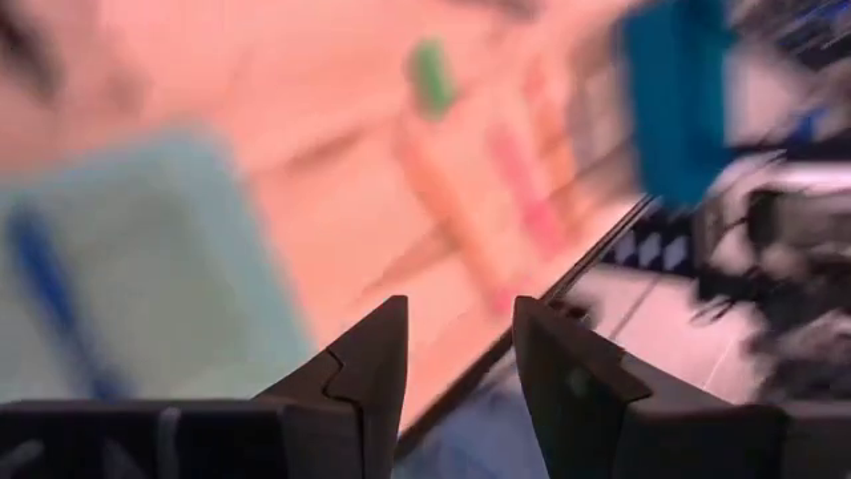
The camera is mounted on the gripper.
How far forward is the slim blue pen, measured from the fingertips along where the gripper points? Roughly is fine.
It's 75 mm.
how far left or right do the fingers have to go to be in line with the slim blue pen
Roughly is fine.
Approximately 181 mm to the left.
